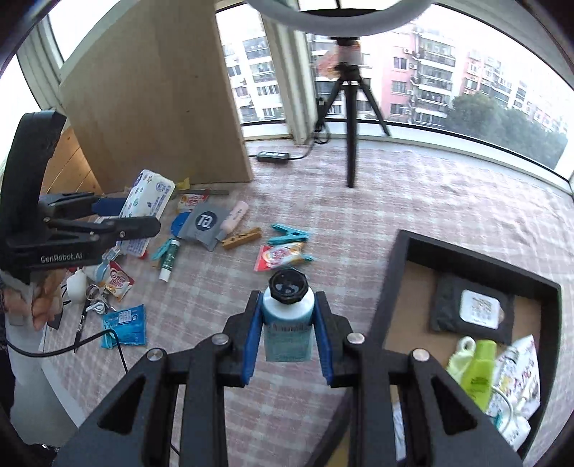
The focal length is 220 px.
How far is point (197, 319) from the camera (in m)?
0.268
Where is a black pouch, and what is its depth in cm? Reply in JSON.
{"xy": [445, 311], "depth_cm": 20.1}
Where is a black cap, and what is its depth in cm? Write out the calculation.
Pixel: (287, 284)
Endpoints: (269, 290), (307, 283)
Span in pixels = √((307 − 269)² + (290 − 283)²) = 39 px
Real span ≈ 1.9 cm
Depth = focal length × real span / span in pixels = 220 × 1.9 / 39 = 10.7 cm
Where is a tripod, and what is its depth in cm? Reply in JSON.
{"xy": [349, 72], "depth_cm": 22.2}
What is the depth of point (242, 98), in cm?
39.2
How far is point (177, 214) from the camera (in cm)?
37.9
